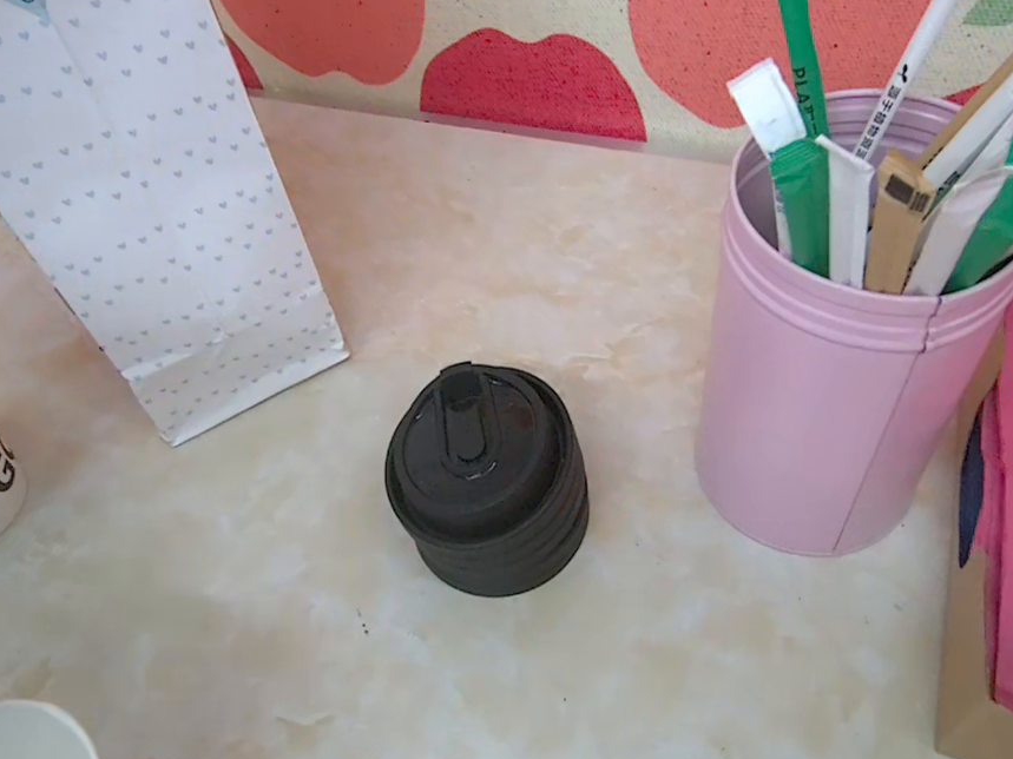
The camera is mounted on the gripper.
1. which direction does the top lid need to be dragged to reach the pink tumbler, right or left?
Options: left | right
right
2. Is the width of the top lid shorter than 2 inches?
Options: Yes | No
No
